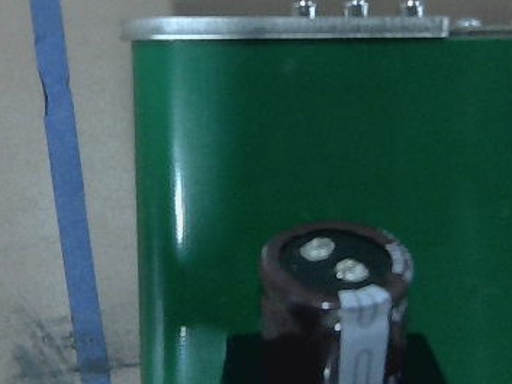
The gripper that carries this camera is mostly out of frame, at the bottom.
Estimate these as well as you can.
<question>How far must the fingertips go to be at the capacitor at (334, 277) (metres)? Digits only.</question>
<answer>0.038</answer>
